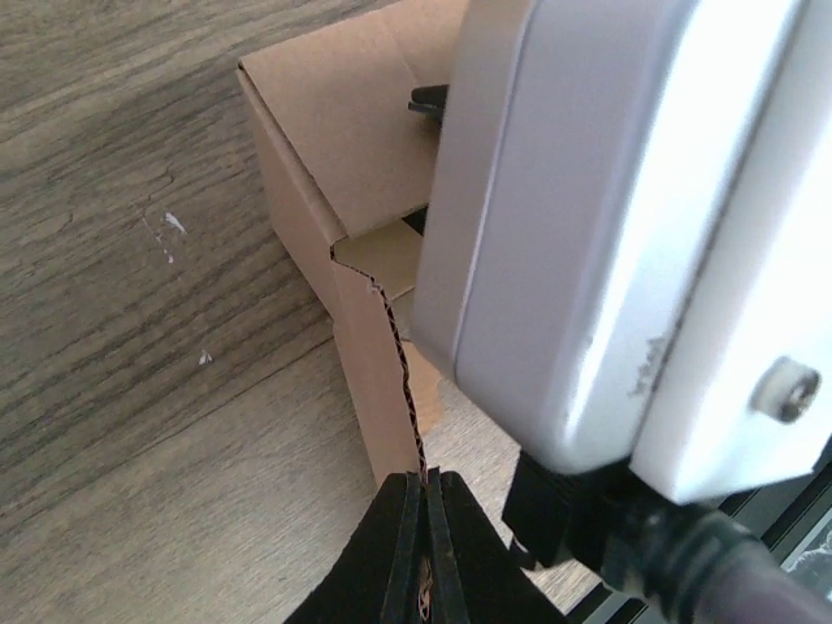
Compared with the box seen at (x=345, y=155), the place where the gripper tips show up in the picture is lower.
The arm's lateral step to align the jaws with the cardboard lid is 25 mm to the left.
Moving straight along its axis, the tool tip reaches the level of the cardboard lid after 82 mm.
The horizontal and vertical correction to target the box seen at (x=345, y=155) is 21 mm to the left and 53 mm up.
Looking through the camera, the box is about 136 mm away.
